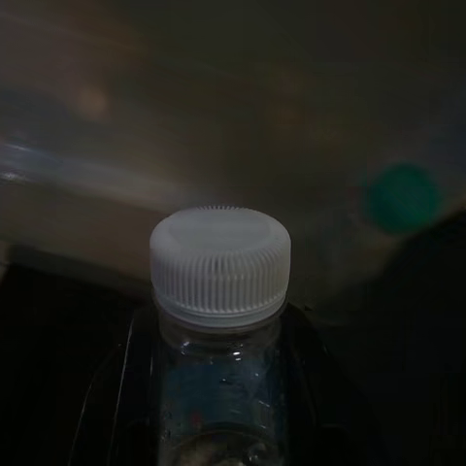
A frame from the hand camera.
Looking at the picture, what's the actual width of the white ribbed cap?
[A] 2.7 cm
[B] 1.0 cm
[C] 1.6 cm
A
